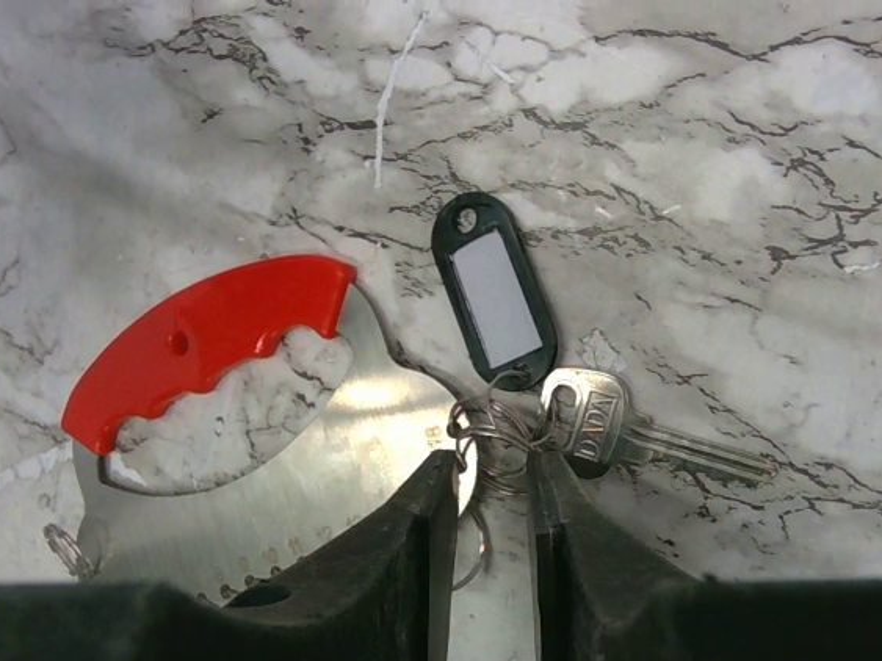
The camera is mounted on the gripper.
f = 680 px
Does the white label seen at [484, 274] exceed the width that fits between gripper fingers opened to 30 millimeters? No.
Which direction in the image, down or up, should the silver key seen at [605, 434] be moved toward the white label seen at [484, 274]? up
